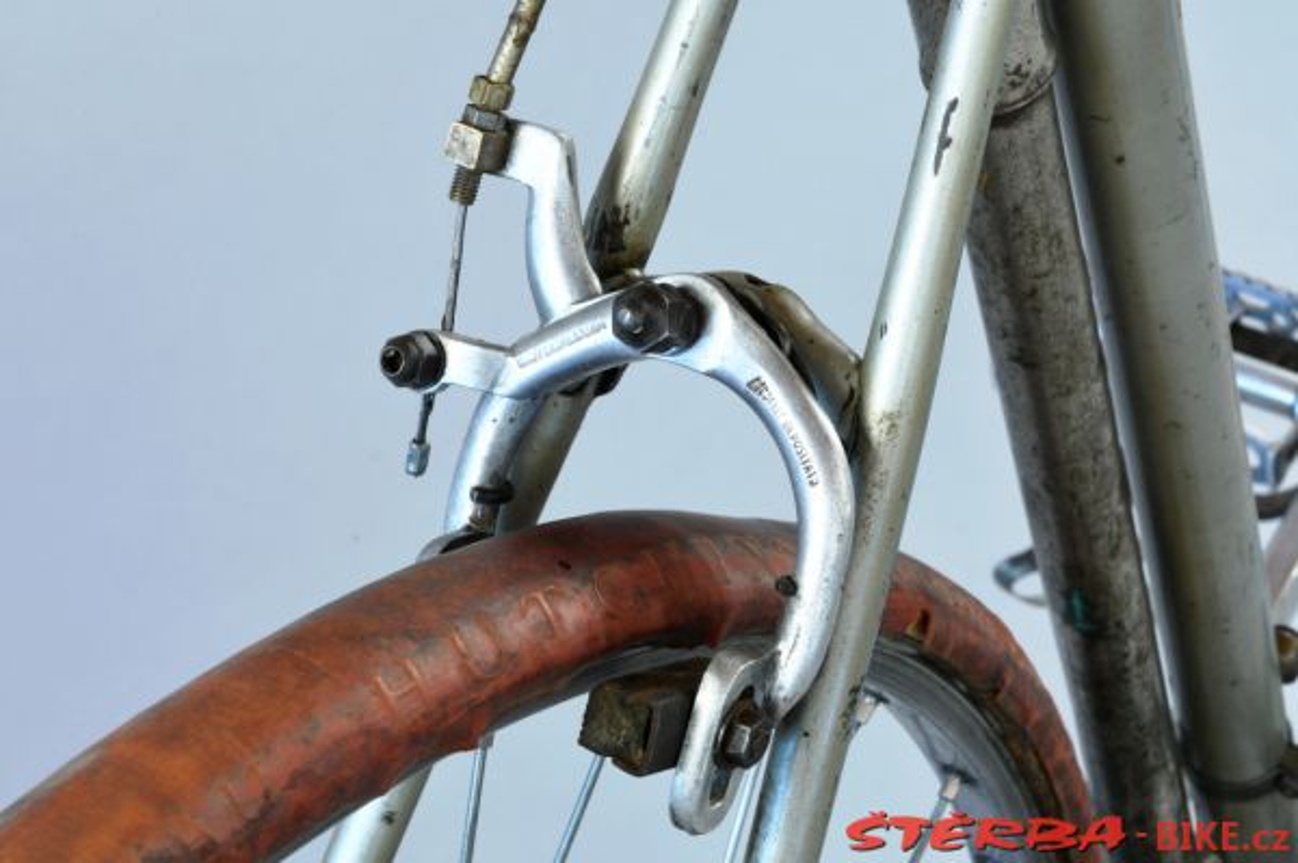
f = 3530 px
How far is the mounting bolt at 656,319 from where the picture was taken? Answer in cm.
About 71.0 centimeters
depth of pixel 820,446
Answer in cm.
About 71.4 centimeters
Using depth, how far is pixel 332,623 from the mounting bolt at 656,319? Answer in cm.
About 8.9 centimeters
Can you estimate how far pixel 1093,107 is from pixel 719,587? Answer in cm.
About 18.9 centimeters
